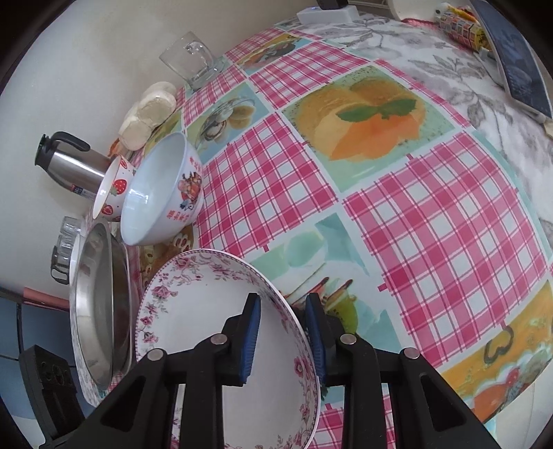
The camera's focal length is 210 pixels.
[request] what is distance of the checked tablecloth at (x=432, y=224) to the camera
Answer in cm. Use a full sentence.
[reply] Looking through the camera, the checked tablecloth at (x=432, y=224) is about 10.2 cm away.
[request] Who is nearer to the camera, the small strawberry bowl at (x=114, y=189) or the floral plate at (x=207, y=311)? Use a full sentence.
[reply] Of the small strawberry bowl at (x=114, y=189) and the floral plate at (x=207, y=311), nearest the camera position is the floral plate.
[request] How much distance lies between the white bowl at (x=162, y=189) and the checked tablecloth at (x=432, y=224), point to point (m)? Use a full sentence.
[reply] The straight-line distance between the white bowl at (x=162, y=189) and the checked tablecloth at (x=432, y=224) is 0.243 m.
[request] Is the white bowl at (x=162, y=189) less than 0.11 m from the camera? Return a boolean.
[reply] False
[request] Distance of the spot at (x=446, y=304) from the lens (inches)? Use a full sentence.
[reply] The spot at (x=446, y=304) has a depth from the camera of 3.5 in.
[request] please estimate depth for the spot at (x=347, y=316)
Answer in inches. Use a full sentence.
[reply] The estimated depth of the spot at (x=347, y=316) from the camera is 4.5 in.
